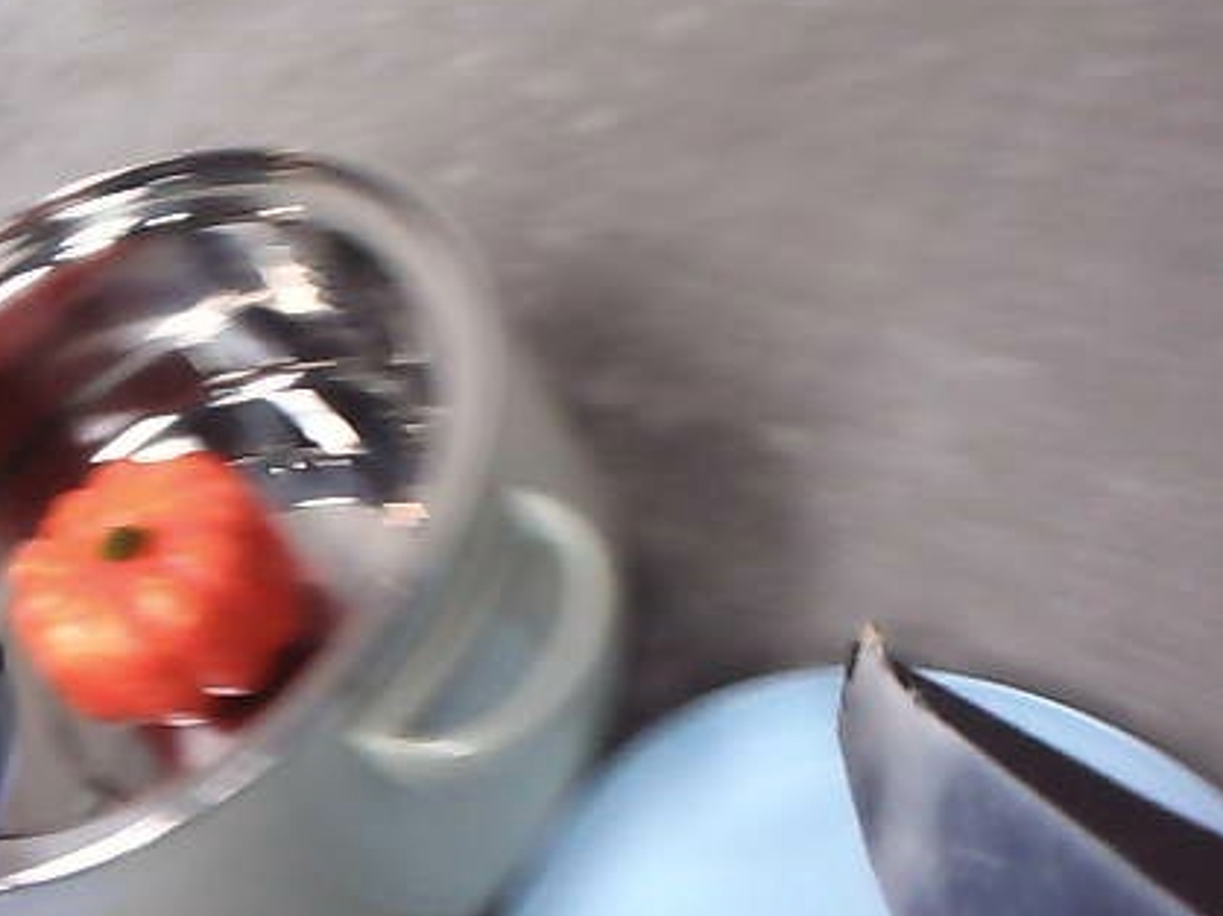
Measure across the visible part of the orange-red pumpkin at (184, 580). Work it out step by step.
Actual span ~ 7.5 cm
Opposite edges: (42, 677), (273, 521)
Span in the image = sqrt((273 - 42)**2 + (677 - 521)**2) = 279 px
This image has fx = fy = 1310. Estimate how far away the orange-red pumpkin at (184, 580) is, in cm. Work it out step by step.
Distance from the camera = focal length * actual span / span in the image = 1310 * 7.5 / 279 = 35.2 cm
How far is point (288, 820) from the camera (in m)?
0.290
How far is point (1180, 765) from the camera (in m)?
0.334
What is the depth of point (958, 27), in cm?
52.1
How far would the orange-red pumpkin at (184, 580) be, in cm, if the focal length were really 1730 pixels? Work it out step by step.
Distance from the camera = focal length * actual span / span in the image = 1730 * 7.5 / 279 = 46.5 cm
